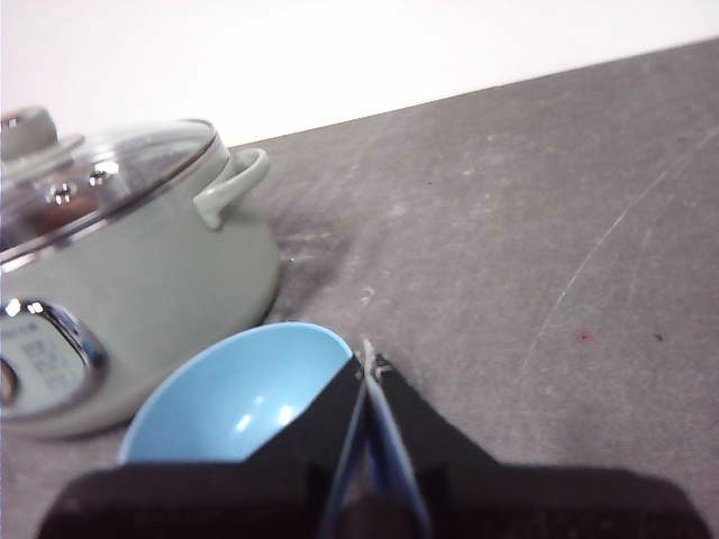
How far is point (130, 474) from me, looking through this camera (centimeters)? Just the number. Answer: 5.6
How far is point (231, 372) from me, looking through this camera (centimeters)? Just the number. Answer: 29.4
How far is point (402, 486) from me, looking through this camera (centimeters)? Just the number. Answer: 8.3
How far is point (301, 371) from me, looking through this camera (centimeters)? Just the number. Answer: 29.3
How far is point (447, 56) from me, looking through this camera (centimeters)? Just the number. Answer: 72.7
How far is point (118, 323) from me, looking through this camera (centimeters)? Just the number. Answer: 29.7
